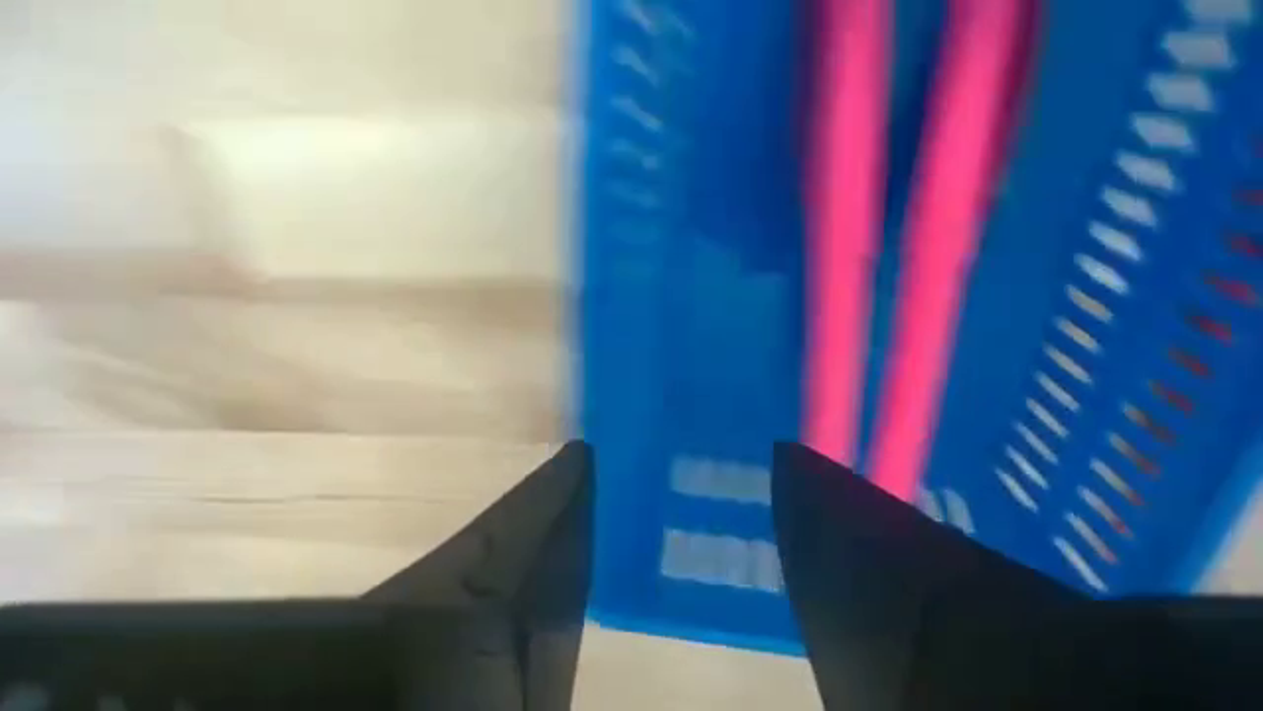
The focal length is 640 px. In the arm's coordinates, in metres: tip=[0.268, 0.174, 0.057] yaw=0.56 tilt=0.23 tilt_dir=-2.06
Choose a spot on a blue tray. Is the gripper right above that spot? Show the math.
Blue tray: pixel (689, 297)
Spot straight below the gripper: (714, 323)
Gap right in the image ≈ -0.007 m
Gap up in the image ≈ 0.006 m
Image right, in the arm's axes = (cos(yaw), sin(yaw)) = (cos(0.56), sin(0.56)) = (0.847, 0.531)
Image up, in the arm's axes = (-sin(yaw), cos(yaw)) = (-0.531, 0.847)
Move = gap right * image right + gap up * image up = -0.007 * (0.847, 0.531) + 0.006 * (-0.531, 0.847) = (-0.009, 0.001) m
Goal = tip + move = (0.268, 0.174) + (-0.009, 0.001) = (0.259, 0.175) m
Distance to move = sqrt((-0.009)^2 + 0.001^2) = 0.009 m
Lined up (within 0.02 m)? 0.009 < 0.02, so yes
